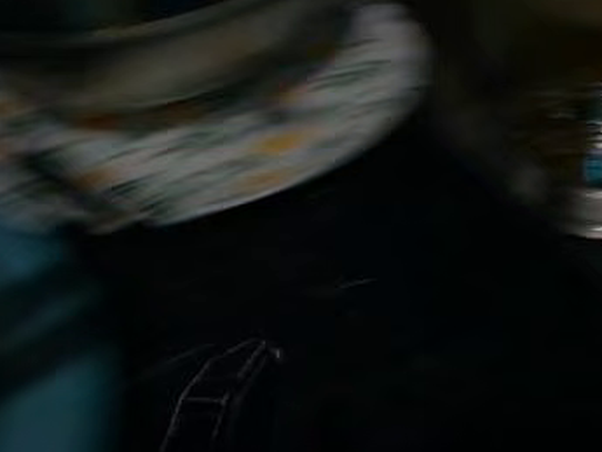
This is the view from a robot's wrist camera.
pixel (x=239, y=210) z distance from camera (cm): 23.6
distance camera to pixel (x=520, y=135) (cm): 60.1
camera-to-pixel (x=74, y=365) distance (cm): 17.5
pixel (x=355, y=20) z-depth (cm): 32.4
